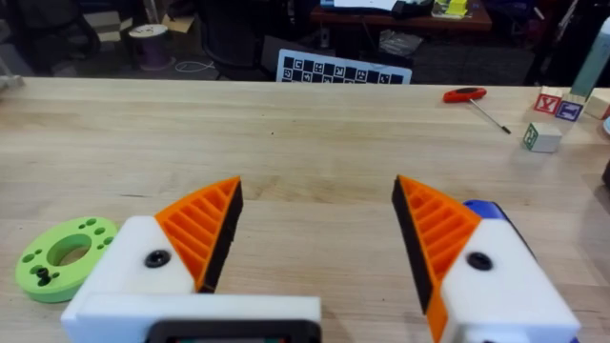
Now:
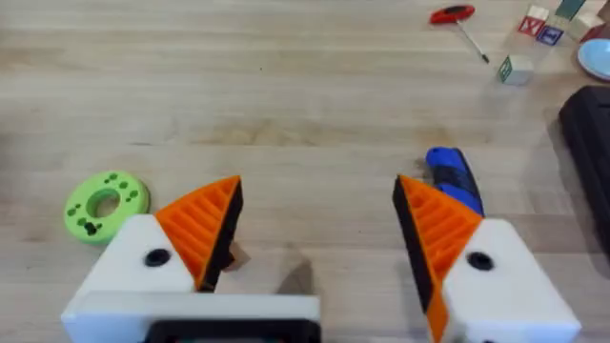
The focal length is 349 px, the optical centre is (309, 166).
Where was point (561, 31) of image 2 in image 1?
[581, 106]
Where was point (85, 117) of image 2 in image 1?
[79, 169]
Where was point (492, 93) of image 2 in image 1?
[521, 160]
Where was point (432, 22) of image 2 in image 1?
[445, 100]
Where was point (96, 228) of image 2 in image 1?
[52, 277]
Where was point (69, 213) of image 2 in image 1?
[24, 260]
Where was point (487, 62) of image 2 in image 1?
[509, 133]
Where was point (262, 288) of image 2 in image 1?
out of view
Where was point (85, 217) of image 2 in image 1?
[42, 265]
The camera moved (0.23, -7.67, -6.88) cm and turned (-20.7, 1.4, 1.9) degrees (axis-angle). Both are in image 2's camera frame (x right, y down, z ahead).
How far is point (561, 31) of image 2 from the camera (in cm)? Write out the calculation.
Match in image 1: (581, 106)
Lens distortion: small
Without the rotation = (581, 106) rotated by (20.7, -1.4, -1.9) degrees = (601, -47)
Parallax in y = -47 - 31 = -78 px
Pixels from centre = -47 - 166 = -213 px
Depth = (focal length · move down - pixels from centre · move ahead) / parallax = (349 · (-7.67) - (-213) · (-6.88)) / (-78) = (-2676.83 - 1465.44) / (-78) = -4142.27 / (-78) = 53.1 cm
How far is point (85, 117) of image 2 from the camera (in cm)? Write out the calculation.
Match in image 1: (79, 169)
Lens distortion: small
Without the rotation = (79, 169) rotated by (20.7, -1.4, -1.9) degrees = (50, 45)
Parallax in y = 45 - 117 = -72 px
Pixels from centre = 45 - 166 = -121 px
Depth = (focal length · move down - pixels from centre · move ahead) / parallax = (349 · (-7.67) - (-121) · (-6.88)) / (-72) = (-2676.83 - 832.48) / (-72) = -3509.31 / (-72) = 48.7 cm
